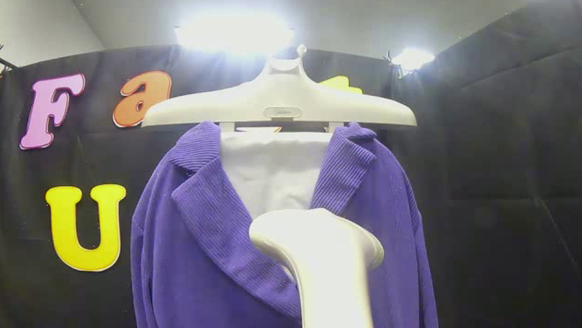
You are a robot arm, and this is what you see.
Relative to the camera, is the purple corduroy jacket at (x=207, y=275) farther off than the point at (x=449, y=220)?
No.

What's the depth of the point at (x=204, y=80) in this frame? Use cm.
It's 101.8 cm away.

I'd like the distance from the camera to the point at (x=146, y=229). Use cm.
I'd say 31.6 cm.

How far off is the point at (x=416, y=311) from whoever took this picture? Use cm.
Approximately 31.0 cm.

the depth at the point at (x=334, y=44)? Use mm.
2997 mm, roughly.

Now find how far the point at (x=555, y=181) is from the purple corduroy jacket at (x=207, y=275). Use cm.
Somewhere around 67.9 cm.

